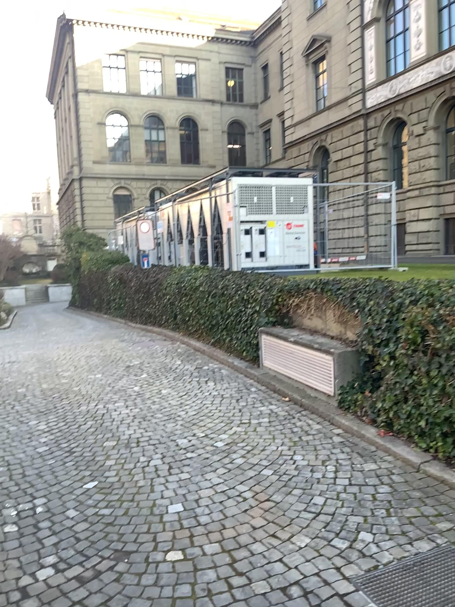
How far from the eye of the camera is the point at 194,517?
314cm

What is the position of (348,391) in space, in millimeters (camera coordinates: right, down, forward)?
(1143, 885, 4742)

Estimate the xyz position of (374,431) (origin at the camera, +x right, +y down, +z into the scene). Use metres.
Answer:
(1.24, 1.12, 4.22)

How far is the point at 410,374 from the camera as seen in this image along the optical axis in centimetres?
396

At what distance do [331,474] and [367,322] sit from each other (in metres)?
1.61

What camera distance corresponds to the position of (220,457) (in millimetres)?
4004

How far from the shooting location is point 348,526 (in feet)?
9.59

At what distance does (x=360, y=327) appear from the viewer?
4.82m

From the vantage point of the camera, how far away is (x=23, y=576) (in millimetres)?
2652

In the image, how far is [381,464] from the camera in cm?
366

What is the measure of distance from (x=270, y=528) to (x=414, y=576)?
822 mm

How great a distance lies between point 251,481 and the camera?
3.57 metres

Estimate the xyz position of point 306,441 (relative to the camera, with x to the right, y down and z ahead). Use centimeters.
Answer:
(66, 120, 422)

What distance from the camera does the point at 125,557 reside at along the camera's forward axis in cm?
277
